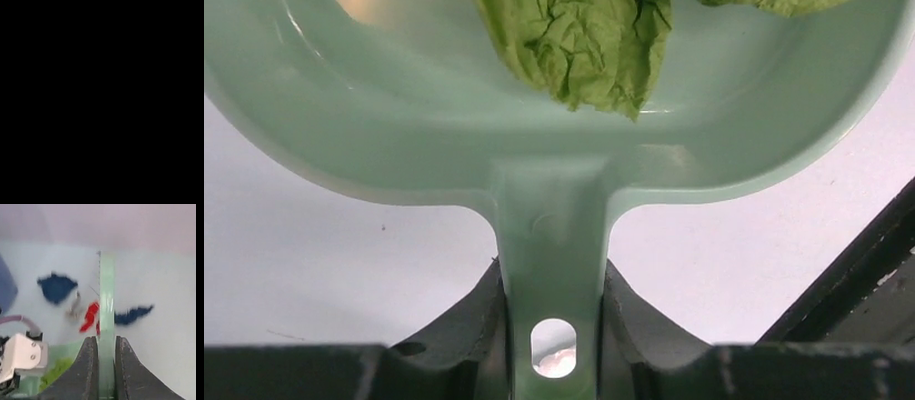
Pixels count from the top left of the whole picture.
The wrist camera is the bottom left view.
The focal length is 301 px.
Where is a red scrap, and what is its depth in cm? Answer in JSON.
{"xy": [90, 317], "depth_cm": 70.7}
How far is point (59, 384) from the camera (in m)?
0.09
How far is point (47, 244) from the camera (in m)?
0.92
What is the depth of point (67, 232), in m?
0.85
